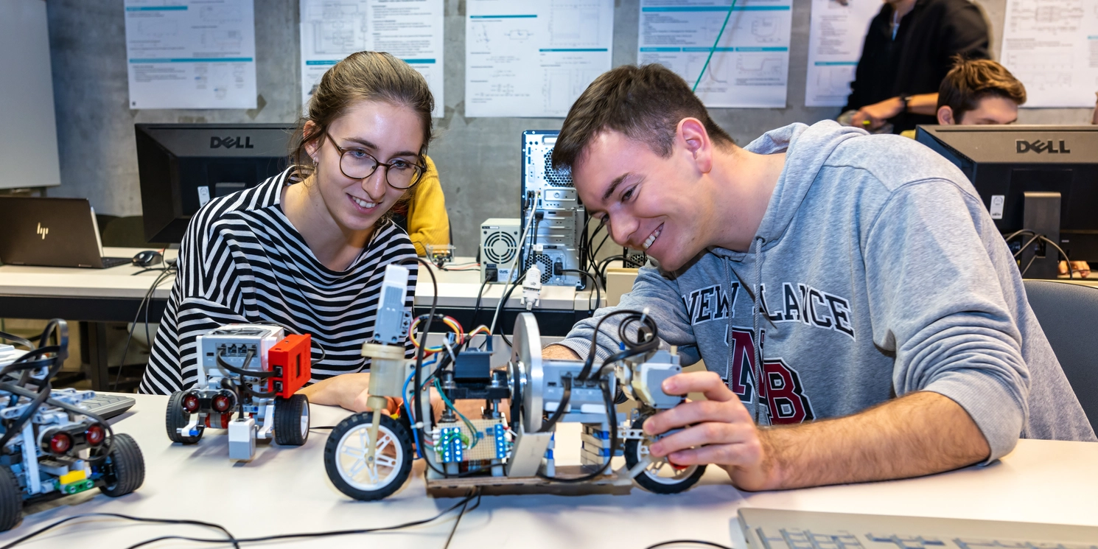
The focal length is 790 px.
- the black eyeglasses located at (370, 165) depth (from camera) (centimeters): 114
- camera-to-small wheeled robot located at (515, 427) distance (centimeters): 76
- the computer tower located at (550, 213) range from camera (centimeters): 175
- camera range gap point (389, 158) over the red lego piece located at (290, 365) (centimeters): 29
